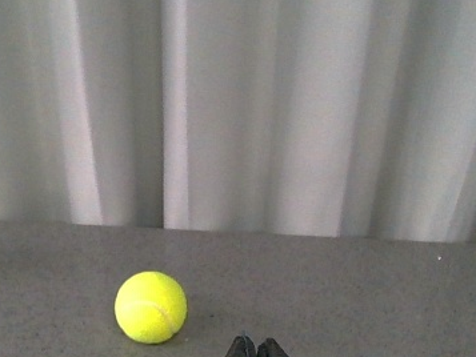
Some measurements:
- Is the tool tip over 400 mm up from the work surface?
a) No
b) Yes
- a
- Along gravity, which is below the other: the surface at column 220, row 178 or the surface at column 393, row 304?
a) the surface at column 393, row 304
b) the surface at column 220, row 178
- a
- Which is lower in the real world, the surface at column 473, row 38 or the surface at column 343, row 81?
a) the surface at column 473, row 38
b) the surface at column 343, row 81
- b
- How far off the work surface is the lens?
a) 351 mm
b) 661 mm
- a
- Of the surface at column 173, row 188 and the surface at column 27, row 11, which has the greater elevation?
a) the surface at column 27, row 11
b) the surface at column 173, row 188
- a
